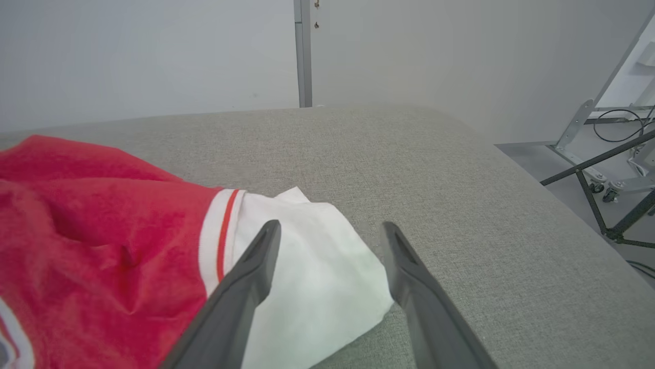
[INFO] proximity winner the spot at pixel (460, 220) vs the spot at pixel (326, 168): The spot at pixel (460, 220)
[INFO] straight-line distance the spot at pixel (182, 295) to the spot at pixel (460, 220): 21.3 centimetres
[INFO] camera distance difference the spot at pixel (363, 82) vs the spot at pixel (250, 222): 50.0 centimetres
